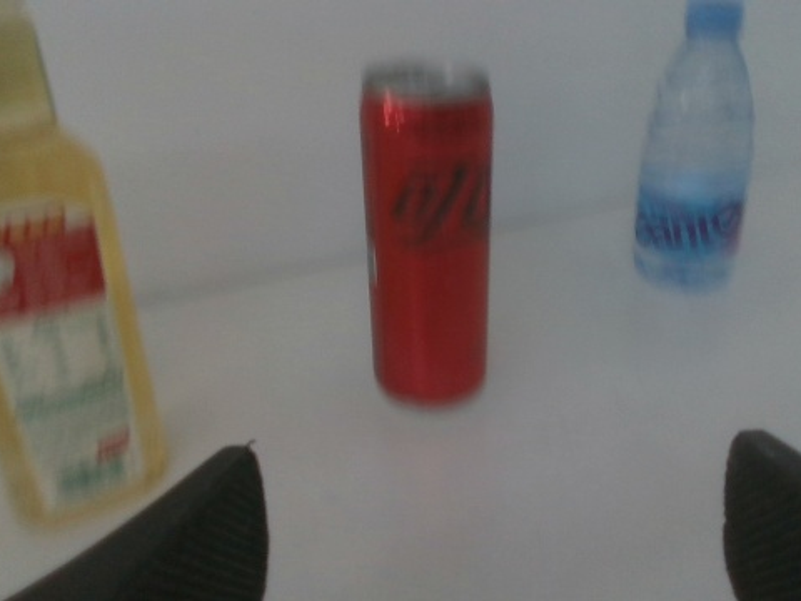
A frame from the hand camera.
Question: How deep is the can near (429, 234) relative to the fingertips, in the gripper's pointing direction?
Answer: Approx. 207 mm

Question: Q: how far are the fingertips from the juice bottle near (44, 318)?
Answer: Approx. 202 mm

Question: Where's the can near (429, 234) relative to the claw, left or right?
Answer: Left

